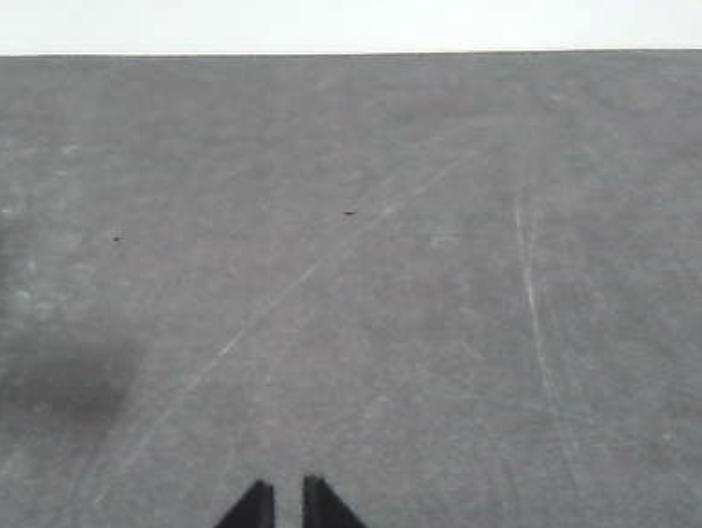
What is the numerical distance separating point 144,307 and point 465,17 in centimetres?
44.9

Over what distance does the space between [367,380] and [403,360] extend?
2.1cm

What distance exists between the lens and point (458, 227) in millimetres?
447

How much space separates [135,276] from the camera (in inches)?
15.25

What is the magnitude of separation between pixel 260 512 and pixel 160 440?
7.80 inches

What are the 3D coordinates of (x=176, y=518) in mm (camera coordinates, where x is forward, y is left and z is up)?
(262, 57, -84)

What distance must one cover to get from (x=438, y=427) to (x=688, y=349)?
125mm

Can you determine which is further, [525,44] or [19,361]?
[525,44]

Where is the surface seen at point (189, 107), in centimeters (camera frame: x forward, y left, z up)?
(58.6, 11.6, 11.2)

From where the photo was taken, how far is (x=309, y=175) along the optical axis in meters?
0.50

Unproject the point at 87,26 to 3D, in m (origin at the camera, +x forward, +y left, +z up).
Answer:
(0.669, 0.216, 0.195)

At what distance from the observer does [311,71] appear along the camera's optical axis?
667 millimetres

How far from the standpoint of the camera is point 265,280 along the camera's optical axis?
391mm

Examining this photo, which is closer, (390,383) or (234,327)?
(390,383)

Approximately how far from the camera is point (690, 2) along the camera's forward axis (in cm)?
72.2

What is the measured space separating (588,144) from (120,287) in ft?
1.08

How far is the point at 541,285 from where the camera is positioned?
0.40 meters

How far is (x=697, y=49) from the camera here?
2.464 ft

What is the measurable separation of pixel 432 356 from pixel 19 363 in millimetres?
172

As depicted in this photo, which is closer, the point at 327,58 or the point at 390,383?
the point at 390,383

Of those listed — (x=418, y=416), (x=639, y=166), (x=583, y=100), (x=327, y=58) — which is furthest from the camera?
(x=327, y=58)

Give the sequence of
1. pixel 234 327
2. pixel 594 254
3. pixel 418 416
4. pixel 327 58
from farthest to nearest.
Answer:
1. pixel 327 58
2. pixel 594 254
3. pixel 234 327
4. pixel 418 416

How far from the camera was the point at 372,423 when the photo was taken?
30.7cm
